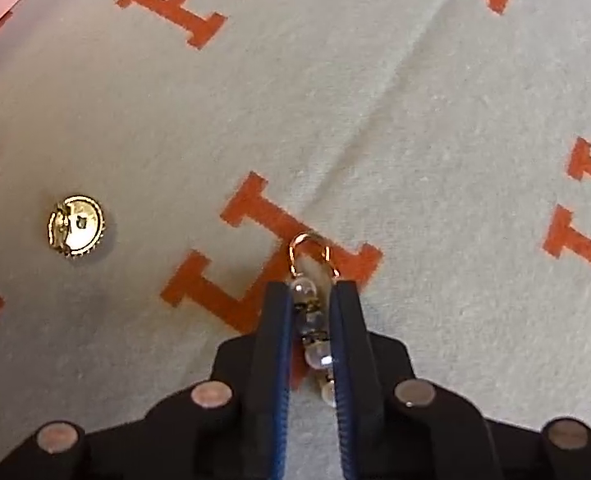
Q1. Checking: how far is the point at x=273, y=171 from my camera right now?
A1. Around 147 millimeters

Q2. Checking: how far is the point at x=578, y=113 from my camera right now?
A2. Around 151 millimeters

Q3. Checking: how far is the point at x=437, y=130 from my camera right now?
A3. Around 150 millimeters

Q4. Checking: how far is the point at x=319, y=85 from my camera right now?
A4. Around 155 millimeters

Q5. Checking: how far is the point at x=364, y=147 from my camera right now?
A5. Around 148 millimeters

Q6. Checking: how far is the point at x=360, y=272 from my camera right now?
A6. Around 138 millimeters

